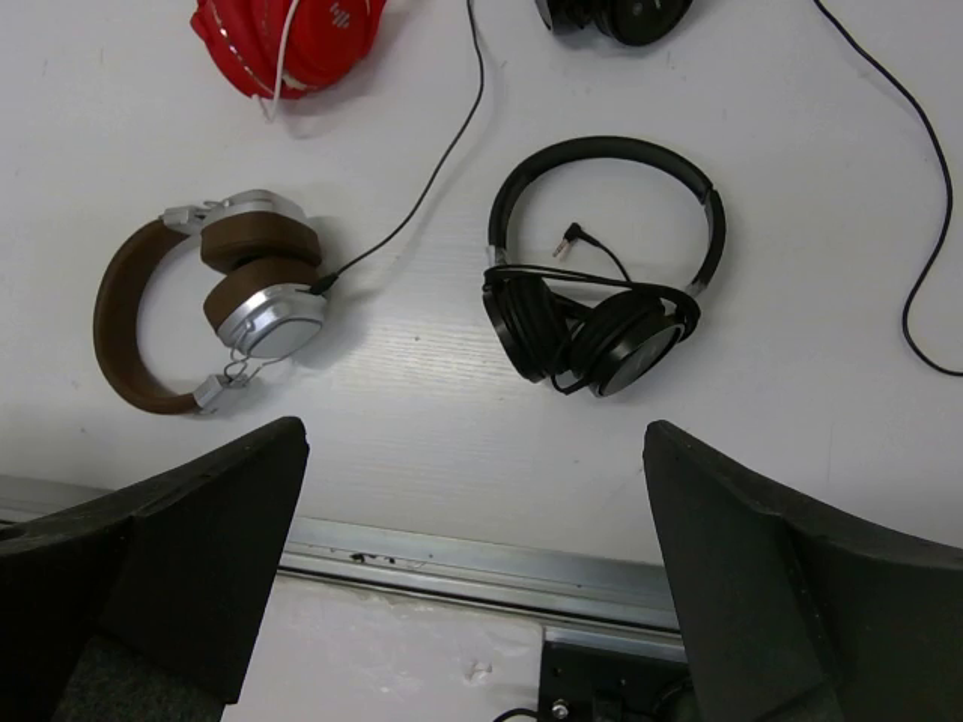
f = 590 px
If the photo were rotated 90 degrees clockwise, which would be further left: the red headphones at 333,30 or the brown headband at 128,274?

The brown headband.

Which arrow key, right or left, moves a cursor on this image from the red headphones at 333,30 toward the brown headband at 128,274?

Left.

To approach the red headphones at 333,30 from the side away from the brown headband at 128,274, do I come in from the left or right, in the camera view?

Right.

